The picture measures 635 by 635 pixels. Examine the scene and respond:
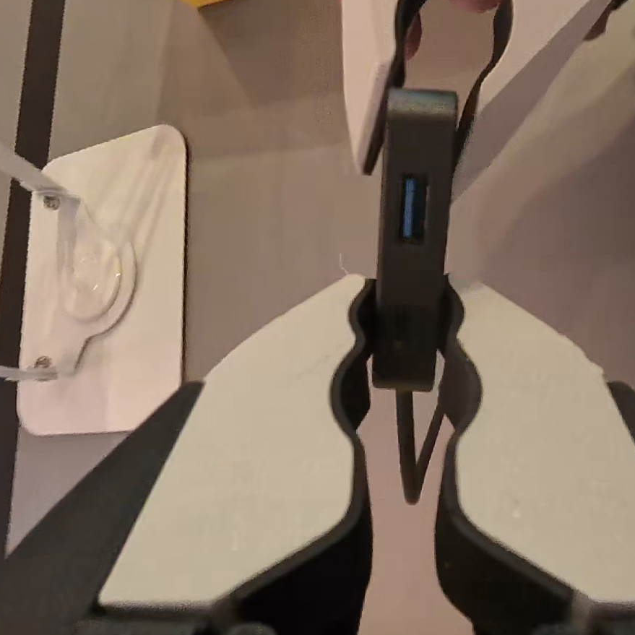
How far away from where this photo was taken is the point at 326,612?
74 mm

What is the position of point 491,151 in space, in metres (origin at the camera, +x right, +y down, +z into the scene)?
(0.044, -0.041, 0.141)

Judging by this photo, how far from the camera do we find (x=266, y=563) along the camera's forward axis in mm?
67

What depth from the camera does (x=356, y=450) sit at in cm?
8.1

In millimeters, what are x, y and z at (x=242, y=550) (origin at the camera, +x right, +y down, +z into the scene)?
(-8, 27, 70)

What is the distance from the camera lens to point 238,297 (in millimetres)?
408

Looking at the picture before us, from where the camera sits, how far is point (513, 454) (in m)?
0.077

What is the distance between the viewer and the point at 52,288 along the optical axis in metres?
0.504

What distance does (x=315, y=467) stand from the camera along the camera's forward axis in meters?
0.079

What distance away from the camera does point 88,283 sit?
1.556 ft

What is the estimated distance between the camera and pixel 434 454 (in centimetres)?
31.6
